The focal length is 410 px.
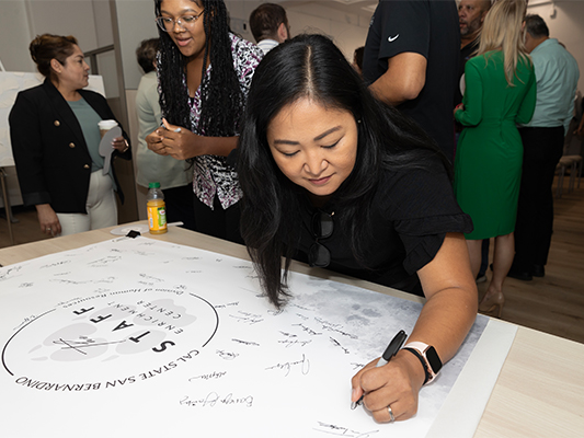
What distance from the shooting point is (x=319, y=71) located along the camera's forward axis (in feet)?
2.18

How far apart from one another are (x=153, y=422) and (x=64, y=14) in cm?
516

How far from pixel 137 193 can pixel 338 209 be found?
2281mm

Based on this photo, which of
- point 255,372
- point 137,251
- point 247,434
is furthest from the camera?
point 137,251

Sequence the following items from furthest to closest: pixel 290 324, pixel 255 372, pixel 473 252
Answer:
pixel 473 252 → pixel 290 324 → pixel 255 372

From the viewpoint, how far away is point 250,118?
0.74 metres

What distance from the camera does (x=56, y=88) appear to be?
192 centimetres

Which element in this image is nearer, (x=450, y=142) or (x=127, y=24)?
(x=450, y=142)

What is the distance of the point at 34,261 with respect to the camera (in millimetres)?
1044

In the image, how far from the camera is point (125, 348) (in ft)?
2.11

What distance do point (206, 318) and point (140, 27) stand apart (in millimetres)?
2424

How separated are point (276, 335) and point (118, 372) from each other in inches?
9.4

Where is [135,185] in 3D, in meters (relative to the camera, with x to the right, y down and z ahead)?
(-1.06, -0.23, 2.79)

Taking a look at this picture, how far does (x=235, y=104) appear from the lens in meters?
1.26

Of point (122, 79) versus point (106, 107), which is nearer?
point (106, 107)

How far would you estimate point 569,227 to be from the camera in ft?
11.9

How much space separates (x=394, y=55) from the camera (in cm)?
117

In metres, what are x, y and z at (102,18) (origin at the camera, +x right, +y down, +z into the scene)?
(-2.05, -2.17, 4.45)

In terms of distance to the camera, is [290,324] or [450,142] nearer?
[290,324]

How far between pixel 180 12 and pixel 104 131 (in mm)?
747

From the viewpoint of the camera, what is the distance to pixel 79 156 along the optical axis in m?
1.89

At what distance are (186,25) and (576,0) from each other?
286 inches

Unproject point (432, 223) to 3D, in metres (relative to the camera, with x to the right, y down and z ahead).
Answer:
(0.22, 0.01, 0.67)
